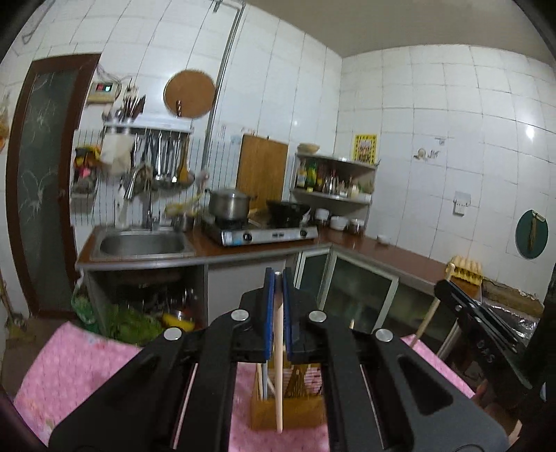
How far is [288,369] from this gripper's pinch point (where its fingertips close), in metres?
0.283

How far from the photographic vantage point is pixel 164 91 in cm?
105.9

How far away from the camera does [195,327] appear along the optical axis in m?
1.101

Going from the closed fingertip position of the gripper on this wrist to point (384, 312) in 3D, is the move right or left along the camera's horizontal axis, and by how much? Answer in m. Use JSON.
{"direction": "right", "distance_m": 0.670}

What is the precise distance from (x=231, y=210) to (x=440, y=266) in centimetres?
149.5

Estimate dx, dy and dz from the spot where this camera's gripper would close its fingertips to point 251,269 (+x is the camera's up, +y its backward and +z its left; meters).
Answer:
(-0.231, -1.049, 0.144)

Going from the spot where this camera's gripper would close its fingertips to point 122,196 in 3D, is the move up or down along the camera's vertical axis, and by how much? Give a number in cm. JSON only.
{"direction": "up", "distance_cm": 18.7}

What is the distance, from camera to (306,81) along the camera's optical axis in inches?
67.49

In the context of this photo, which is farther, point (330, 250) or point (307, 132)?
point (307, 132)

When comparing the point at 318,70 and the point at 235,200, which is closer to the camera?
the point at 235,200

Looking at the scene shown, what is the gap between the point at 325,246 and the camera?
1.440 metres

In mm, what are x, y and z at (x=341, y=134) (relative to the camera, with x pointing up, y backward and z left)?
(915, -2052, -672)

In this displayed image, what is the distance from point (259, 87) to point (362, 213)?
1.420m

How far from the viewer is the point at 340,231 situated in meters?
1.897

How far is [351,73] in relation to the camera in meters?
1.864

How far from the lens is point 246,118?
4.852 feet

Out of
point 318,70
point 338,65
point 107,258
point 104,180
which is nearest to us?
point 107,258

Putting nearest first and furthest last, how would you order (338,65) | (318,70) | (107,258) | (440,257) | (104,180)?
1. (107,258)
2. (104,180)
3. (440,257)
4. (318,70)
5. (338,65)

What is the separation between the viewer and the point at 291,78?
1.609 metres

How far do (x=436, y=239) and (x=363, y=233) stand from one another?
69.7 centimetres

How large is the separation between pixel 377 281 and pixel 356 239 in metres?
0.523

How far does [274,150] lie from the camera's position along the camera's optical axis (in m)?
1.676

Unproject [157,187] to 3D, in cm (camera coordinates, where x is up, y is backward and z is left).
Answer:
(20.1, -111.6, 70.4)

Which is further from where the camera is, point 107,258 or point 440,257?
point 440,257

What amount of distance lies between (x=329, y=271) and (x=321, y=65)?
1.992 meters

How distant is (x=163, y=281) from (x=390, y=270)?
123.7cm

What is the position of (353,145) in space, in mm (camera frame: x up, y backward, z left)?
(758, -1950, -755)
